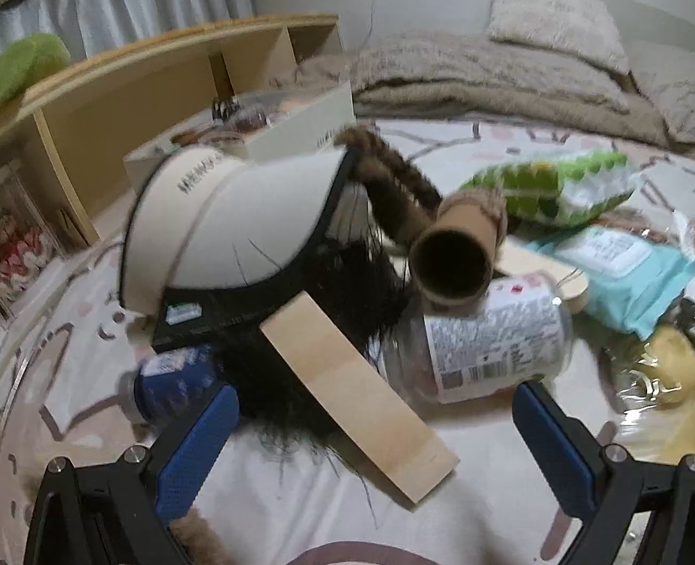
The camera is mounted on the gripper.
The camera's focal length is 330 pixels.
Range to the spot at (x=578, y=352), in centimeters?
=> 18.0 centimeters
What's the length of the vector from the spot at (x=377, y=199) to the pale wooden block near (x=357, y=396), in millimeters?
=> 140 millimeters
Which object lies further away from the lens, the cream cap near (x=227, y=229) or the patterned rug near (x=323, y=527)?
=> The cream cap
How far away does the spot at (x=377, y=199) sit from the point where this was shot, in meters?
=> 0.230 meters
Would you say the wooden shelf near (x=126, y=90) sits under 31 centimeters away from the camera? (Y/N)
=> N
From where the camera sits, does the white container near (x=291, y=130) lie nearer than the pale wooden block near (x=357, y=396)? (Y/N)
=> N
